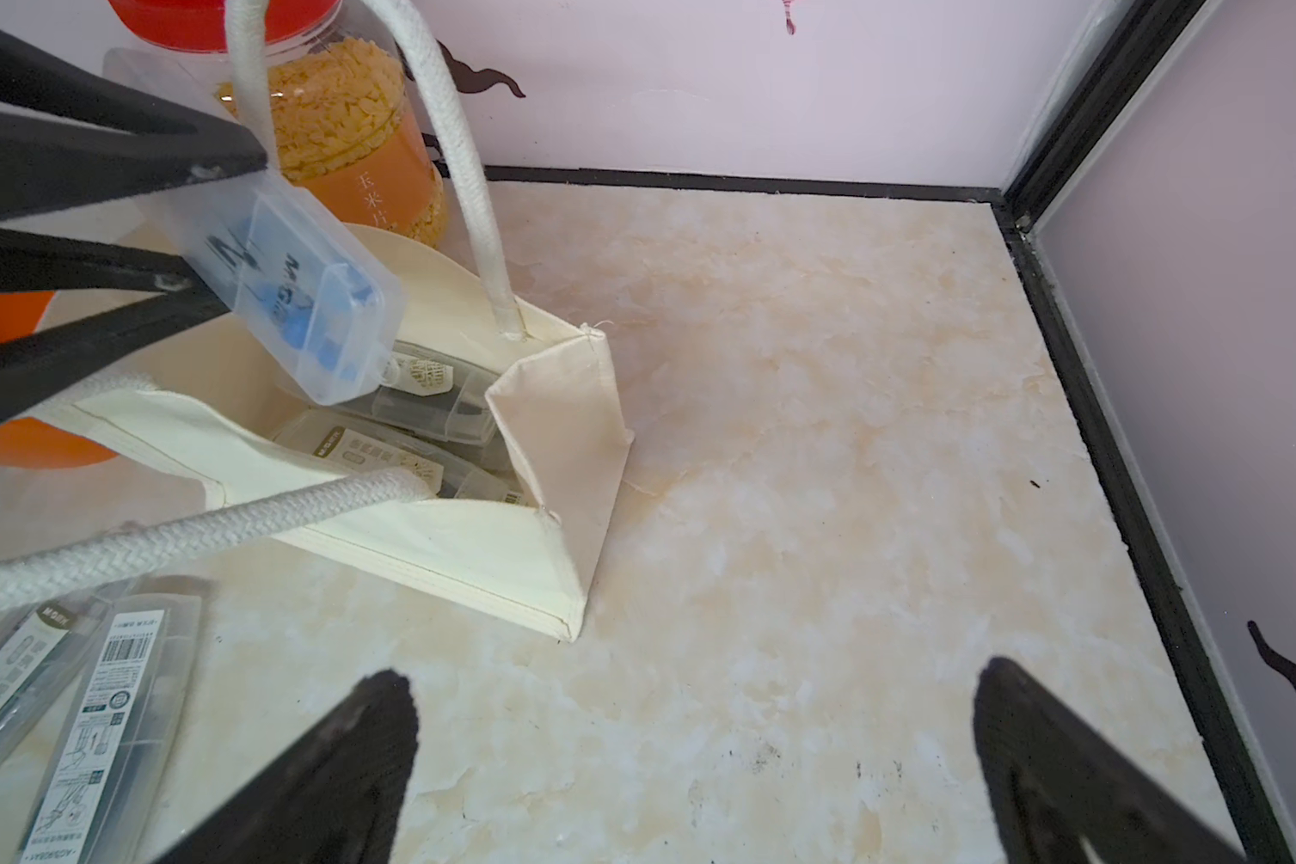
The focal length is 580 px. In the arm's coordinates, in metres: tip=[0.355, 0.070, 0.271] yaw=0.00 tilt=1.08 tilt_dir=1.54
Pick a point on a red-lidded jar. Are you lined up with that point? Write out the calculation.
Red-lidded jar: pixel (336, 107)
Spot straight below the gripper: (664, 776)
Offset right in the image ≈ -0.209 m
Offset up in the image ≈ 0.303 m
Image right, in the arm's axes = (cos(yaw), sin(yaw)) = (cos(0.00), sin(0.00)) = (1.000, 0.000)
Image up, in the arm's axes = (-sin(yaw), cos(yaw)) = (0.000, 1.000)
Move = offset right × image right + offset up × image up = -0.209 × (1.000, 0.000) + 0.303 × (0.000, 1.000) = (-0.209, 0.303) m
New position = tip + move = (0.355, 0.070) + (-0.209, 0.303) = (0.146, 0.373) m
Distance to move = √((-0.209)² + 0.303²) = 0.368 m
Lined up (within 0.02 m)? 0.368 ≥ 0.02, so no
